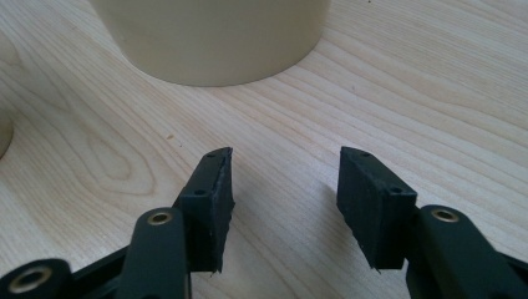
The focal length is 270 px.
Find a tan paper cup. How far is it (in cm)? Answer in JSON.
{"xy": [201, 42], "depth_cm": 11.9}
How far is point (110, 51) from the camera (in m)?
0.16
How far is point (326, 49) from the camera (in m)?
0.16
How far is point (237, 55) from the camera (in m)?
0.13
